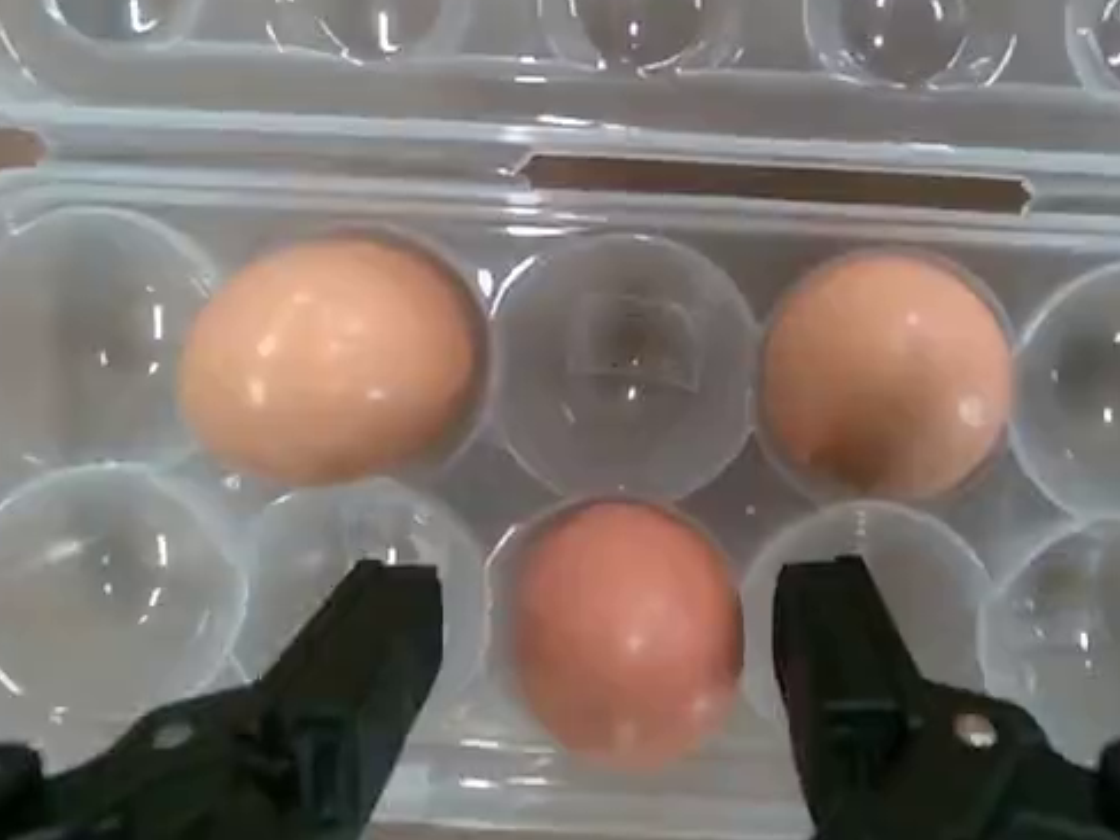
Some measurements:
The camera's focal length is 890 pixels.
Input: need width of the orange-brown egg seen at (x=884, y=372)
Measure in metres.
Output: 0.040 m.
